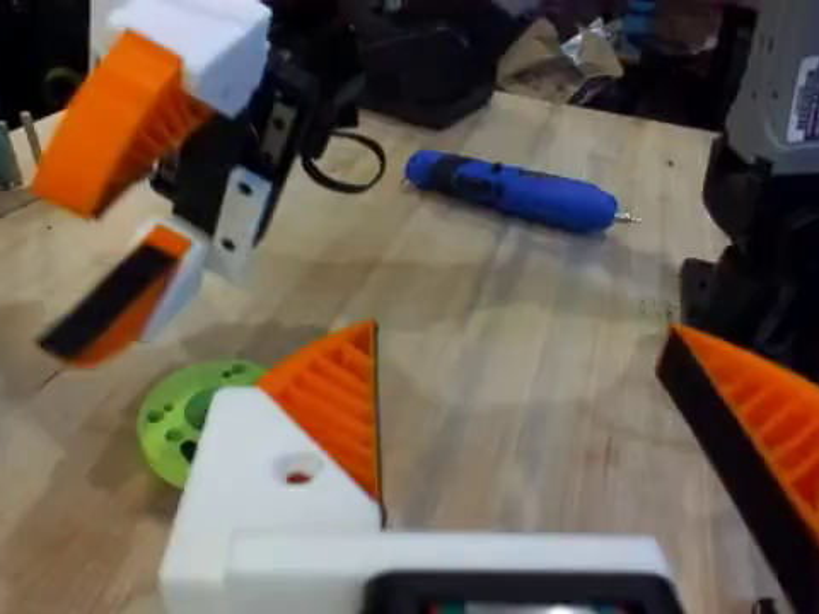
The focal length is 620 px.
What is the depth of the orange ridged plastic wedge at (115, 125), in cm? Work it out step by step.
Physical span ≈ 6.2 cm
Edge pixels: (43, 199), (180, 61)
Span in pixels = √((180 − 43)² + (199 − 61)²) = 194 px
Depth = focal length × physical span ÷ span in pixels = 620 × 6.2 ÷ 194 = 19.8 cm
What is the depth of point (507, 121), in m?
0.822
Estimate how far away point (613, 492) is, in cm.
35.3
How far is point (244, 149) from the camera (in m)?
0.276
